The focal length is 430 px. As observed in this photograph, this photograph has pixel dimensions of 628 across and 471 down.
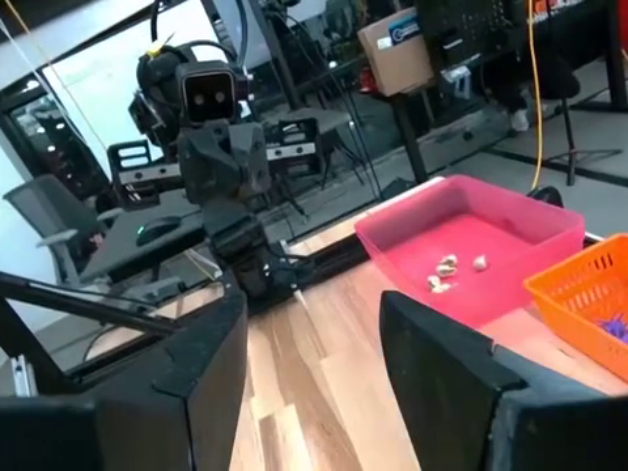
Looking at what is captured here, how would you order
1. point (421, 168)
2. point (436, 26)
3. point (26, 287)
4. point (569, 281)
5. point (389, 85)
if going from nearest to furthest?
point (569, 281) < point (26, 287) < point (436, 26) < point (389, 85) < point (421, 168)

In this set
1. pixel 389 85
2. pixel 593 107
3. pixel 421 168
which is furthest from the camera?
pixel 593 107

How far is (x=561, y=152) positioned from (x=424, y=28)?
3.949ft

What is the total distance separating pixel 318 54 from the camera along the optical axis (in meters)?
3.380

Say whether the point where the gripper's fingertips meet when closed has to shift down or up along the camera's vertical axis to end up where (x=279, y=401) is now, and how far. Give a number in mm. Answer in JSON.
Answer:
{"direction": "down", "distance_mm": 170}

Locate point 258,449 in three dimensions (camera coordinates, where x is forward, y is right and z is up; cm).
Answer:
(43.0, -5.8, -21.9)

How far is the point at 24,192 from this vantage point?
2426 mm

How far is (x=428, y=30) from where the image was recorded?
2.102 m

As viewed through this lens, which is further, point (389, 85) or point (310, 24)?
point (310, 24)

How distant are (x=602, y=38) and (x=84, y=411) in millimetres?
3493

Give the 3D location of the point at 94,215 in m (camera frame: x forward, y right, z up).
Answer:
(2.859, -1.544, 0.143)

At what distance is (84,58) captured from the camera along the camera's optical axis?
2.700 m

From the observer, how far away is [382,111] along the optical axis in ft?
11.722

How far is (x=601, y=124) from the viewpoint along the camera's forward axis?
2801 millimetres

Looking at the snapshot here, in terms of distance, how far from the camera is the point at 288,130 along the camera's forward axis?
40.4 centimetres

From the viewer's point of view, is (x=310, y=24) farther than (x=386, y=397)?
Yes

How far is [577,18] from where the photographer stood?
237.8 centimetres

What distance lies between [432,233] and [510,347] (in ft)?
0.895

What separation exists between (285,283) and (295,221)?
262.8 cm

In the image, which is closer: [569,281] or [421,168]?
[569,281]

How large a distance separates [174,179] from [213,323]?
0.308 meters

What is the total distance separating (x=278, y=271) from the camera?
68.7 centimetres

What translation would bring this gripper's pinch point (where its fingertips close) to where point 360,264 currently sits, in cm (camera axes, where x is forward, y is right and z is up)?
(57.3, 7.0, -2.8)

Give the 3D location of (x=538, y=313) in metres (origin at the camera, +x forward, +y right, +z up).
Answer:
(0.455, 0.230, -0.080)

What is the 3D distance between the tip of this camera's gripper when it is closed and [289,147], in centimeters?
31.0

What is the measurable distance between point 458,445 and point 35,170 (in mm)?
3880

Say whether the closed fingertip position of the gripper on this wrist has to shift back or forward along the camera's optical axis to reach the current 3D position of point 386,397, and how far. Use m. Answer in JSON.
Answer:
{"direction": "forward", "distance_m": 0.322}
